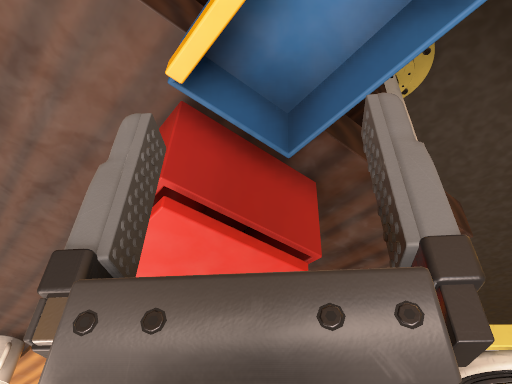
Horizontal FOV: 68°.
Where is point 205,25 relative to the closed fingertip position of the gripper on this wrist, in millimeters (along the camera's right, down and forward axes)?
(-31, -76, 99)

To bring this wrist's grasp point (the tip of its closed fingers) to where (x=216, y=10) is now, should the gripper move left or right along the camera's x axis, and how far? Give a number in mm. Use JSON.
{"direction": "left", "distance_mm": 24}

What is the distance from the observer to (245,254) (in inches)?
13.47

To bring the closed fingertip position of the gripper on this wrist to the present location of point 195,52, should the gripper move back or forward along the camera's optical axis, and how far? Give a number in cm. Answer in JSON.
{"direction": "forward", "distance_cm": 11.3}

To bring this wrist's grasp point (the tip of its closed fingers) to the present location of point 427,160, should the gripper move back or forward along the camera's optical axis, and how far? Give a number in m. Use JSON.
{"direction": "back", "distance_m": 0.031}

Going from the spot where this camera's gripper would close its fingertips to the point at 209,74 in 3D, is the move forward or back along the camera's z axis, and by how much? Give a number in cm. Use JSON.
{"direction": "forward", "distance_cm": 17.9}

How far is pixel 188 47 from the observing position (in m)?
0.238

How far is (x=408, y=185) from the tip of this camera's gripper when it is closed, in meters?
0.055

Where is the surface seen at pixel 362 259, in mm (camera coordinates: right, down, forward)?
(160, 101, 569)

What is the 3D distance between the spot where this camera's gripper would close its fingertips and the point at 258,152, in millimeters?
267

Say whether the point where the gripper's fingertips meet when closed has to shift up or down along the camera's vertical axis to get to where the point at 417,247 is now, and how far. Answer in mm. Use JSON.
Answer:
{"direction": "down", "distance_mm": 36}

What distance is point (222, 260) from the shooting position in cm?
35.2

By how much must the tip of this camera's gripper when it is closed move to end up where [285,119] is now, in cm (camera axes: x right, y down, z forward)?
(2.6, -4.4, 22.3)

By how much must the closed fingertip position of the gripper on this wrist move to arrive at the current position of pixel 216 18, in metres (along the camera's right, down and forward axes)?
(-0.024, -0.079, 0.095)

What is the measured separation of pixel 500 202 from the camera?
1.846 meters

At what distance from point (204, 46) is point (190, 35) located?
0.010 m

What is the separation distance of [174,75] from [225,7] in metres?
0.059

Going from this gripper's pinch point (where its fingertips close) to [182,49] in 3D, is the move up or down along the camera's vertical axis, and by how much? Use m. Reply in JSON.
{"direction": "up", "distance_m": 0.067}

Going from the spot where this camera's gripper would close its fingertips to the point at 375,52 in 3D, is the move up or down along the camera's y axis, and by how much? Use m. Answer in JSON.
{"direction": "up", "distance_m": 0.081}
